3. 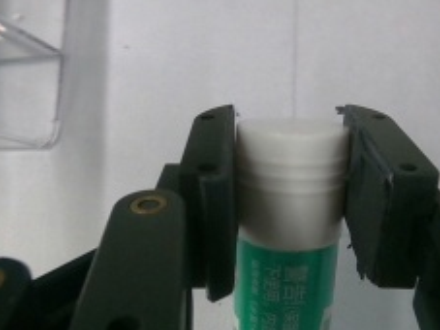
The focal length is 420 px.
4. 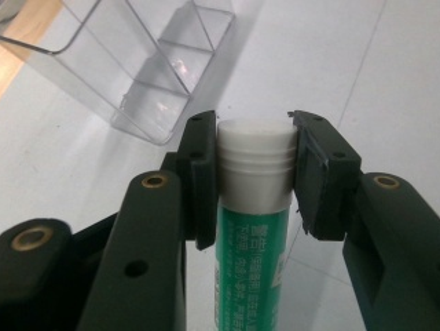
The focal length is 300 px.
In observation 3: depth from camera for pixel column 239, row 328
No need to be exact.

About 11 cm

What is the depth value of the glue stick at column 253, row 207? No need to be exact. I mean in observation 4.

About 10 cm

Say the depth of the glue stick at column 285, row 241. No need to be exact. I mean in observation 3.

About 10 cm

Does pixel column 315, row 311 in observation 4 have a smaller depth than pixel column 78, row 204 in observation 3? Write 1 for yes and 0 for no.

1

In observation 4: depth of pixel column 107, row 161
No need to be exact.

About 23 cm

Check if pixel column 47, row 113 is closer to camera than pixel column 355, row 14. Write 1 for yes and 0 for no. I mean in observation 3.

0

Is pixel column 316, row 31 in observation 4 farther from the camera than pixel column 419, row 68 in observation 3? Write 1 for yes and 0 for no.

1

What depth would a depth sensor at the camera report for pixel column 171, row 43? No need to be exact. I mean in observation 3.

About 19 cm

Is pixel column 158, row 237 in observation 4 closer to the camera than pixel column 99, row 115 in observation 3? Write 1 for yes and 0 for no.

1

